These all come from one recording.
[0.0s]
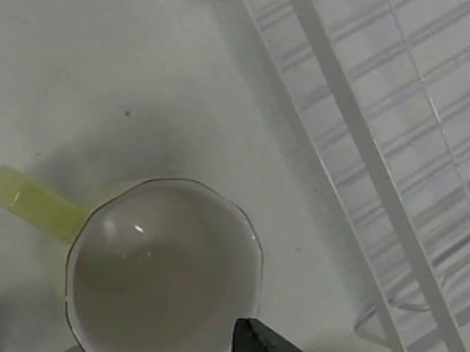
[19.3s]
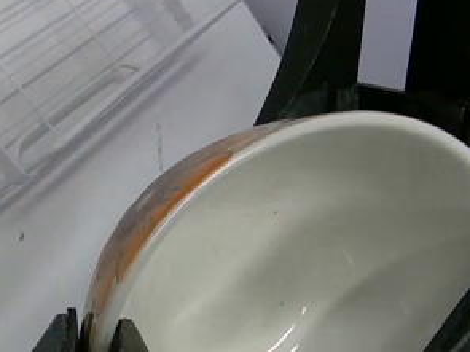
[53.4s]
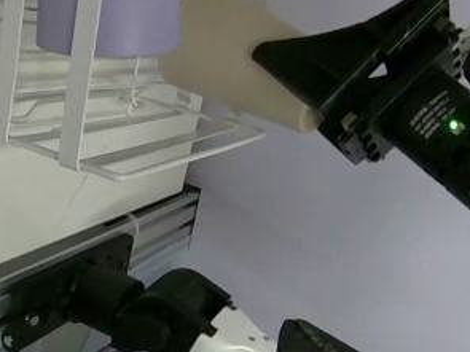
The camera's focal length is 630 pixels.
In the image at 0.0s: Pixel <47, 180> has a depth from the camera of 33 centimeters.
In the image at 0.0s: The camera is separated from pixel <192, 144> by 37 centimeters.
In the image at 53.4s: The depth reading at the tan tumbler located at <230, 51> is 48 centimeters.
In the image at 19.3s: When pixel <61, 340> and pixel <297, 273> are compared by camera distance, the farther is pixel <297, 273>.
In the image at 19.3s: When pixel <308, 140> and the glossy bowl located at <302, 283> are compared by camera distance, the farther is the glossy bowl located at <302, 283>.
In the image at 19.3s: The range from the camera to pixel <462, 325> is 15 centimeters.
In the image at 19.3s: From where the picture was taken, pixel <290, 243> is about 18 centimeters away.
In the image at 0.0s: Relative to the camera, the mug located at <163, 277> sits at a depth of 33 centimeters.
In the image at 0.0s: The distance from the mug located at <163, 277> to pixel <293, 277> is 10 centimeters.
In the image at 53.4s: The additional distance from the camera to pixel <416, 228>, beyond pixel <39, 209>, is 26 centimeters.
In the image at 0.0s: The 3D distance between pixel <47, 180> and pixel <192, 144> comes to 9 centimeters.
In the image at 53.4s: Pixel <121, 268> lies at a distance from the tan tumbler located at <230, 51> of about 31 centimeters.
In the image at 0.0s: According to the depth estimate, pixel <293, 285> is 40 centimeters from the camera.
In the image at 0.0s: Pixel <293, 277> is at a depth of 40 centimeters.
